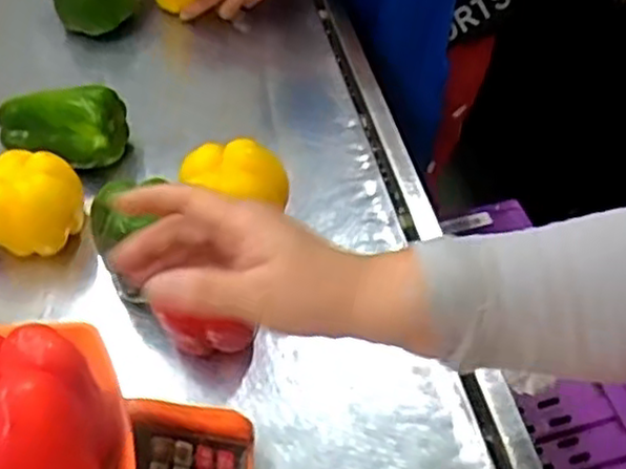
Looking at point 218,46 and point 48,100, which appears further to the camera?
point 218,46

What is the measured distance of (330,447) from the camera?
1.841ft

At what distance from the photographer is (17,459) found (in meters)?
0.37

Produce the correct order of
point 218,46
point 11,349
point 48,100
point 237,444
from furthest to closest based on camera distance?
point 218,46, point 48,100, point 237,444, point 11,349

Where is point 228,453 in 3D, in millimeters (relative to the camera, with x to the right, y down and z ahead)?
(-57, 147, 521)

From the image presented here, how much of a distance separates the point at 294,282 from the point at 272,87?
0.46 meters

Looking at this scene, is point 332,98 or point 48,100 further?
point 332,98

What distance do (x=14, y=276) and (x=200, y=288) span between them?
357mm

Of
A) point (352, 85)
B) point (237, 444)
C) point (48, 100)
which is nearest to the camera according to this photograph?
point (237, 444)

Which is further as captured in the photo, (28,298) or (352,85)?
(352,85)

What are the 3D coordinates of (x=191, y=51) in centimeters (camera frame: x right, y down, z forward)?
(-13.9, -21.0, 85.7)

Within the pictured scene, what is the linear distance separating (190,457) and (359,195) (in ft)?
0.95

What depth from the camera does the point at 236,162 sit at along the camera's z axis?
24.17 inches

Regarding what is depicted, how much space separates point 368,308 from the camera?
401 millimetres

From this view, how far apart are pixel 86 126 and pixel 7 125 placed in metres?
0.10

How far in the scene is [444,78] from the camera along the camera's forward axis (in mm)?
979

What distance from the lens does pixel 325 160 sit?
29.15 inches

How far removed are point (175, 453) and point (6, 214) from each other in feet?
0.85

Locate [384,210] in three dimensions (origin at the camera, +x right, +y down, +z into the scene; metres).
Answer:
(0.065, -0.022, 0.687)

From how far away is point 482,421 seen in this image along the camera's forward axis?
0.56 metres

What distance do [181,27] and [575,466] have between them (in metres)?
0.64

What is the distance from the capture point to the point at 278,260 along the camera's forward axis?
1.261 feet

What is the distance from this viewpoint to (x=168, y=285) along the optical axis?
1.251ft
